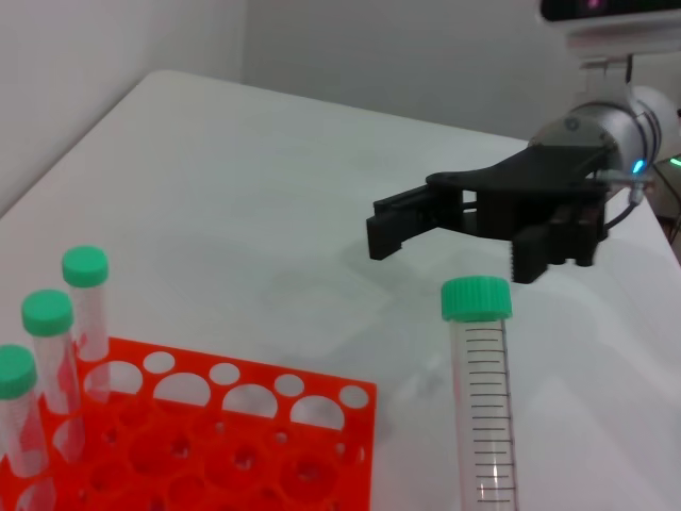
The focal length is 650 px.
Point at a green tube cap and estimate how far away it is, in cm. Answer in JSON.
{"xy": [17, 364], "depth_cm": 30.0}
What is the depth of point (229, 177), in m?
0.70
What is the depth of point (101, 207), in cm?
61.9
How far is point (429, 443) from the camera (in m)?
0.46
